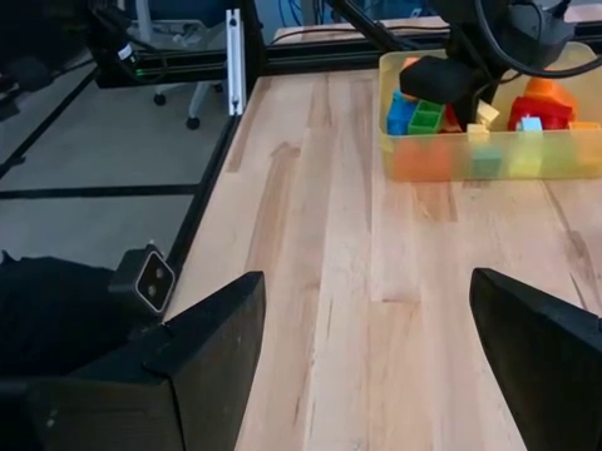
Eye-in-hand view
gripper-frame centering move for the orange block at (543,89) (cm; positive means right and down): (22, -4)
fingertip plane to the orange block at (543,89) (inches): 15
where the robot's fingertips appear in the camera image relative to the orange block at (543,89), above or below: below
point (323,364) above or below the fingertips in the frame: below
